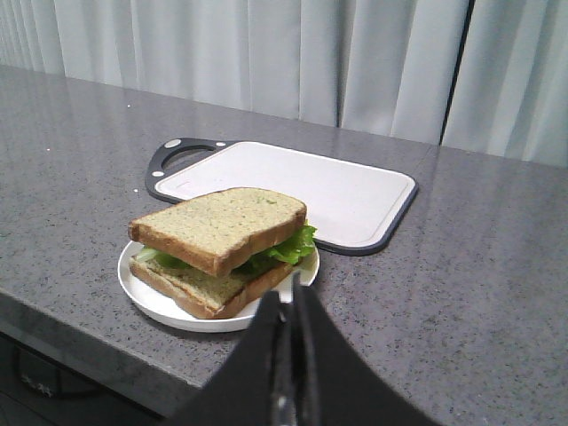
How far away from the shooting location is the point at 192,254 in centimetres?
33.7

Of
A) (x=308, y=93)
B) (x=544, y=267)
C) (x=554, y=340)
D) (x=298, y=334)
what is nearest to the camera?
(x=298, y=334)

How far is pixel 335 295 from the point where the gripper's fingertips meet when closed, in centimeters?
29.0

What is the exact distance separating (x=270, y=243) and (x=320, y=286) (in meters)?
0.07

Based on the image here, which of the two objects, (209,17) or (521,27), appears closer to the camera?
(521,27)

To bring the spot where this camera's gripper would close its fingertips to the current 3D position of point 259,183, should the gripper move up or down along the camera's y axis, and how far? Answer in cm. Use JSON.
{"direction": "up", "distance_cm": 5.9}

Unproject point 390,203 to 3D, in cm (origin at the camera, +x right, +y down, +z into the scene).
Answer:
(13.8, 0.1, 55.5)

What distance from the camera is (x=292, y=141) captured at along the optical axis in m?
0.78

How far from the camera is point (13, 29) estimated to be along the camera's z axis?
3.867 ft

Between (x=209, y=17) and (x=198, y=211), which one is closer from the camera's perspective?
(x=198, y=211)

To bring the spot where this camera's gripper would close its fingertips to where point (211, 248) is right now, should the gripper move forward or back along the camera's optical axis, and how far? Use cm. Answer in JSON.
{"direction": "forward", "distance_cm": 21.8}

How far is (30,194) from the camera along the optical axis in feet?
1.81

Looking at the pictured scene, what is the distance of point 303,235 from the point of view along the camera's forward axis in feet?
1.32

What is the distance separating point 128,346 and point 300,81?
25.62 inches

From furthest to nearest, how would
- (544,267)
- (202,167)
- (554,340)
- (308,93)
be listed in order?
(308,93) → (202,167) → (544,267) → (554,340)

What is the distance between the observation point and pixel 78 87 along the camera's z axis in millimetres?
1064

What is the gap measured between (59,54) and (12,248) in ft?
2.85

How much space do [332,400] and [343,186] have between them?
0.54 m

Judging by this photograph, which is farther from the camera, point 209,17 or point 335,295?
point 209,17

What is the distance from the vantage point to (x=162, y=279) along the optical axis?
1.226ft

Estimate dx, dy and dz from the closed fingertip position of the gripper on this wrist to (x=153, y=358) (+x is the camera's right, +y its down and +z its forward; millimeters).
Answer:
(-97, 82, 207)

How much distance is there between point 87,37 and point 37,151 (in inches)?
20.04

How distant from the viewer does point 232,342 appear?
0.34m

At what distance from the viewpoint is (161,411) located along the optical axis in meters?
0.34

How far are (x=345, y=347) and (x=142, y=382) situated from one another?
299mm

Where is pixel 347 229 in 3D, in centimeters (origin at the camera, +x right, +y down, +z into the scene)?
(7.4, 3.0, 49.1)

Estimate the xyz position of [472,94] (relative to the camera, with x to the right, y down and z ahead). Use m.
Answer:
(0.319, -0.181, 0.736)
